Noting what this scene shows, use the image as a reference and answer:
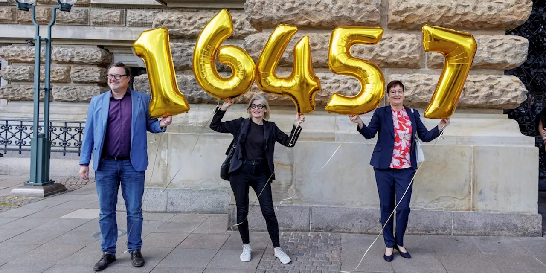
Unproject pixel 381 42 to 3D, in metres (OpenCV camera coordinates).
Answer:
(1.31, -1.14, 4.85)

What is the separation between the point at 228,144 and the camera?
18.6 feet

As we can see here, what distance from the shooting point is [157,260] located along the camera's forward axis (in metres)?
3.85

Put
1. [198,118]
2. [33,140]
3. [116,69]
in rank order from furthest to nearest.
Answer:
[33,140] → [198,118] → [116,69]

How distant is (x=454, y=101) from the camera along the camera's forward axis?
369 centimetres

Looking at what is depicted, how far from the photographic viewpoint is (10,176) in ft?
29.6

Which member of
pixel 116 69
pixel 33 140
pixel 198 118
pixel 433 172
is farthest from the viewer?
pixel 33 140

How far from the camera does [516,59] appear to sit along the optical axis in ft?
15.7

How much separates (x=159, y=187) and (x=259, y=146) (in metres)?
2.63

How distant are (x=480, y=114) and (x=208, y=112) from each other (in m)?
3.63

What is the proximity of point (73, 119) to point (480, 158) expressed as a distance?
28.3 ft

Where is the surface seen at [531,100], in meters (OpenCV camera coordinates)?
(4.21, -0.59, 6.55)

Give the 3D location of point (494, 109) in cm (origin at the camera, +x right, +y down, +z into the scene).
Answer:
(271, -33, 493)

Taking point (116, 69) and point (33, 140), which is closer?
point (116, 69)

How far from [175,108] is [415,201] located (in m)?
2.98

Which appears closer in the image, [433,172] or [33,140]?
[433,172]

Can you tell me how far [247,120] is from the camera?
3785mm

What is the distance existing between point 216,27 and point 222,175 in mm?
1369

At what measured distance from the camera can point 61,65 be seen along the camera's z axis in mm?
9883

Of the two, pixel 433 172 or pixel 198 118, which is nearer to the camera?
pixel 433 172

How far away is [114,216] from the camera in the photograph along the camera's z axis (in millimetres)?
3746

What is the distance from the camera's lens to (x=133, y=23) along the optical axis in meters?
10.1

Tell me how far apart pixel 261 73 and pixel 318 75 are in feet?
4.46
